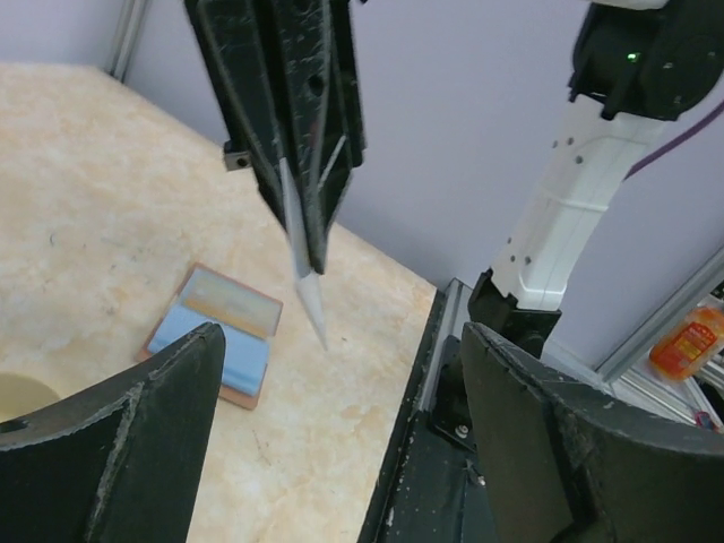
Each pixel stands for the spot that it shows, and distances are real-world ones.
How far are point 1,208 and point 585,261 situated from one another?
77.9 centimetres

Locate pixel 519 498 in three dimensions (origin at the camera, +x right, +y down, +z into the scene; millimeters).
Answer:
(32, 47, 102)

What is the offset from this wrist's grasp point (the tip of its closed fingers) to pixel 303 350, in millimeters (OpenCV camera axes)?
(-53, 61, 349)

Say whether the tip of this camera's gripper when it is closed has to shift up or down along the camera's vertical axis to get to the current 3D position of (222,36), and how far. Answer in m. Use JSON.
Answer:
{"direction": "up", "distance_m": 0.117}

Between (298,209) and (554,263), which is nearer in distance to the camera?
(298,209)

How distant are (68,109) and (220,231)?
29.8cm

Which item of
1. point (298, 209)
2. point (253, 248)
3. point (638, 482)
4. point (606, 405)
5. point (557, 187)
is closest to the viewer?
point (638, 482)

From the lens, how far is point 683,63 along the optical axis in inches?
13.97

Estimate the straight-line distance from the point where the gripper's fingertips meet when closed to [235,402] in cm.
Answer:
27.5

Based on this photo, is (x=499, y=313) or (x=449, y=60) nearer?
(x=499, y=313)

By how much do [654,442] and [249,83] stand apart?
197mm

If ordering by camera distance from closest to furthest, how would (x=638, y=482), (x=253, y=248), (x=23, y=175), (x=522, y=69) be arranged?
1. (x=638, y=482)
2. (x=23, y=175)
3. (x=253, y=248)
4. (x=522, y=69)

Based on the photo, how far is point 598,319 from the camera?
825mm

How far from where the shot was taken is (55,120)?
24.01 inches

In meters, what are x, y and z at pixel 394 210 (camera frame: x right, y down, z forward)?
(0.055, -0.106, 0.859)

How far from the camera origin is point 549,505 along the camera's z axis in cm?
8.8

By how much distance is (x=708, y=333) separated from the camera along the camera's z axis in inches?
38.22

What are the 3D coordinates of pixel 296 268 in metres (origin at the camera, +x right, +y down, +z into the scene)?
(-0.029, -0.001, 0.213)

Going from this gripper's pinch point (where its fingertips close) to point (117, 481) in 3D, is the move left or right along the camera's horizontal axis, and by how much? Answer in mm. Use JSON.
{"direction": "left", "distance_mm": 33}

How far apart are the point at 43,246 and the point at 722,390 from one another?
144.9 centimetres

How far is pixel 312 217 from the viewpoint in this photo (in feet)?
0.696

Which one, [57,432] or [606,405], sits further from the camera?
[606,405]

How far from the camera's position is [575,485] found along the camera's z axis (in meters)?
0.078

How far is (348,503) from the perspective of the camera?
375 mm

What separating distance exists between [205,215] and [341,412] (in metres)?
0.312

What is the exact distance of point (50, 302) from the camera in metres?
0.377

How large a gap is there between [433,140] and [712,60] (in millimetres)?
471
